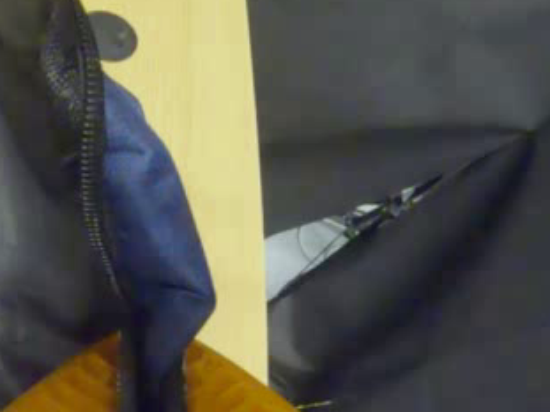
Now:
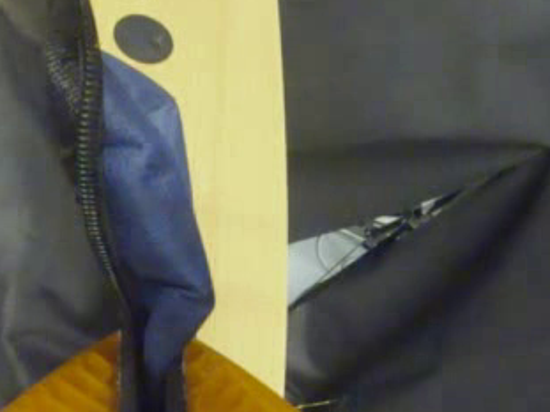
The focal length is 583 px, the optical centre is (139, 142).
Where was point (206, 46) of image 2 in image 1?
[170, 41]
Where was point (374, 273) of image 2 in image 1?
[357, 263]
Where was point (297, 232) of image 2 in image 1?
[274, 225]
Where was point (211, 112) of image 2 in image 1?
[178, 108]
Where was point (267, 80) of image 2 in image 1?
[237, 74]
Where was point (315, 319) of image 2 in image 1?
[299, 311]
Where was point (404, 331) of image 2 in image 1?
[389, 322]
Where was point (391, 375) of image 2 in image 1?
[379, 367]
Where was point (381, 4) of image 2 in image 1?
out of view
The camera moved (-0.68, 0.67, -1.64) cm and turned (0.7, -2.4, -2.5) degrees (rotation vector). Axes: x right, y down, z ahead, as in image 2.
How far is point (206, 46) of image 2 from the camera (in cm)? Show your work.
Match in image 1: (170, 41)
Lens distortion: too large to triangulate
Depth ≈ 53.8 cm
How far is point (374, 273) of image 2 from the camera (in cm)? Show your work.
Match in image 1: (357, 263)
Lens distortion: too large to triangulate
Depth ≈ 90.9 cm
